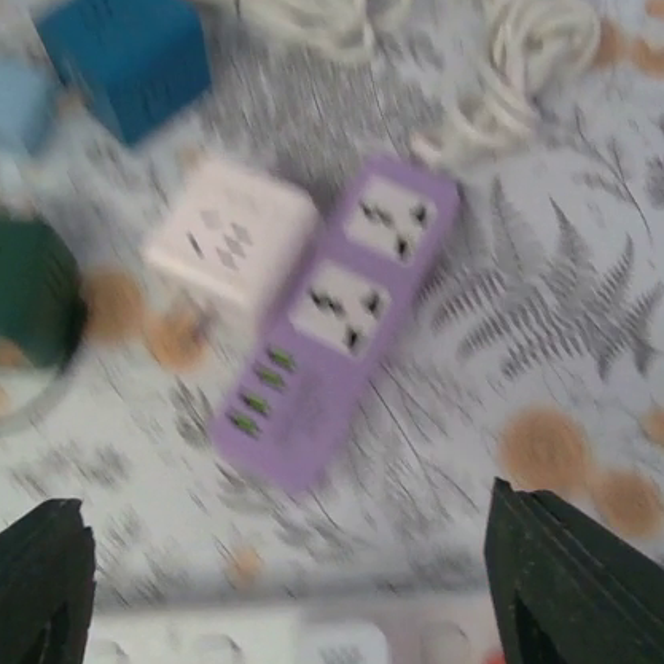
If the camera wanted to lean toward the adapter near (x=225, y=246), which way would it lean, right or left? Left
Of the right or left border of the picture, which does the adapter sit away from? Right
